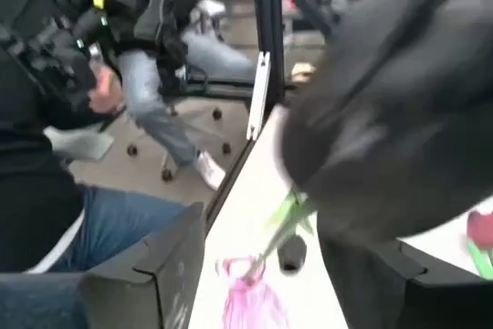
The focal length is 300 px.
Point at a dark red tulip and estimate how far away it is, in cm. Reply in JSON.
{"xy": [488, 232], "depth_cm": 32.1}
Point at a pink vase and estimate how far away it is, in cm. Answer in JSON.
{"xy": [255, 311], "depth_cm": 23.8}
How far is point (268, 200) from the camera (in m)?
0.442
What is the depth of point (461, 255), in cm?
33.5
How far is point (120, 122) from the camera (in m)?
2.542
